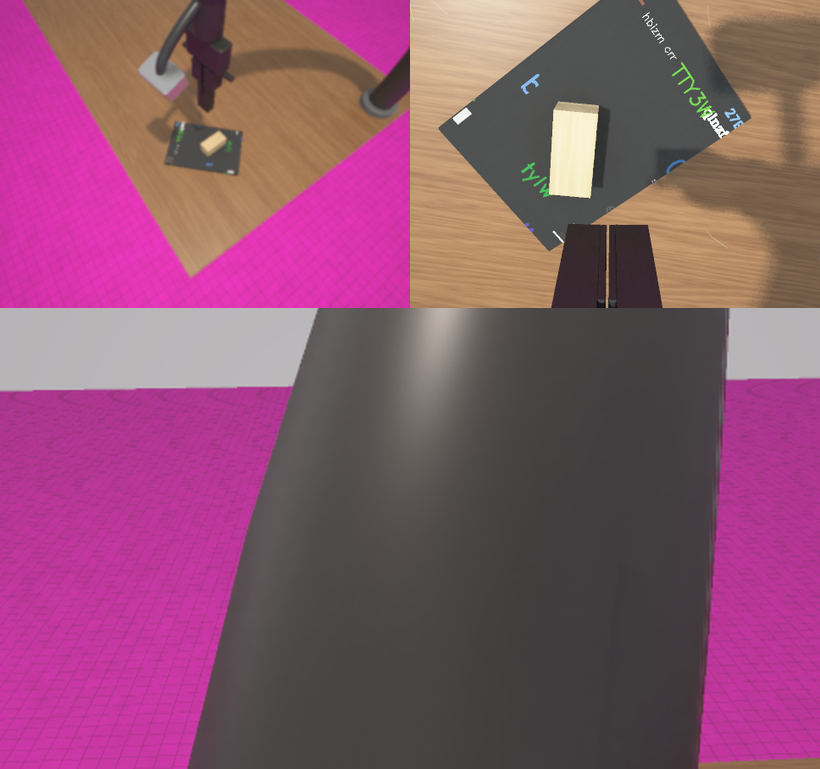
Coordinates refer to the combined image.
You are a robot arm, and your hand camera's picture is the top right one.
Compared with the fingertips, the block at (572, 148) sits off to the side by 2 cm left.
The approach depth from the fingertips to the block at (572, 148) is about 11 cm.
